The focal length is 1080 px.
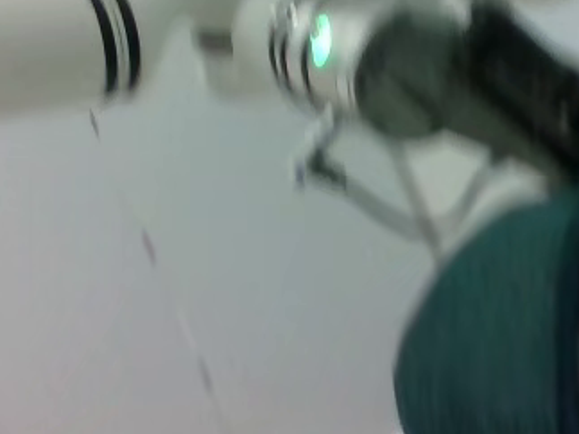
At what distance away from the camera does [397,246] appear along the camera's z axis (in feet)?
4.221

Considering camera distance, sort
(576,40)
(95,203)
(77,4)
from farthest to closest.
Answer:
(95,203) → (576,40) → (77,4)

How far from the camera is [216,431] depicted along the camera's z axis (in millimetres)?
1270

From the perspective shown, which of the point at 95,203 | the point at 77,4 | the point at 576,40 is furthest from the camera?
the point at 95,203

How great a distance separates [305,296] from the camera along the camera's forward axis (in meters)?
1.260

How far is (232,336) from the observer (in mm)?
1247

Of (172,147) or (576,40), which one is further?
(172,147)

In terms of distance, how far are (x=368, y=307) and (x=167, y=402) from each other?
0.251 metres

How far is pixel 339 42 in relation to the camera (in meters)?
0.438

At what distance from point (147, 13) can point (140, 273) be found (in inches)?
28.76

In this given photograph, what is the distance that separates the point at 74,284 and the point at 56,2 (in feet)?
2.511

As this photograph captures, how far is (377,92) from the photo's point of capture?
0.431m

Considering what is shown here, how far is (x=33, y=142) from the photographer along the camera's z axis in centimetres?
123.3

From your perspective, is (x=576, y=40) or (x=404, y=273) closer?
(x=576, y=40)

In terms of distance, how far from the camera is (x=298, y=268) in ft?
4.130

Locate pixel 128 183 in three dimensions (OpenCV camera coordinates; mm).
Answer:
(-180, -38, 1232)

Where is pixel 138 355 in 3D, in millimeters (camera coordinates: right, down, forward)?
(-168, 156, 1255)

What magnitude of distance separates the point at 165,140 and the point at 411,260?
32.1cm

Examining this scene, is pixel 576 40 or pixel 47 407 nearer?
pixel 576 40

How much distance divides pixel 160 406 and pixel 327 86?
0.873 meters

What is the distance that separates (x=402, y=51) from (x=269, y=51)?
9.1 cm

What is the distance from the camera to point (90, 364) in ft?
4.150

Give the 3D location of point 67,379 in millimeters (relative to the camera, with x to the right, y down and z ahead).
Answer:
(-250, 182, 1274)
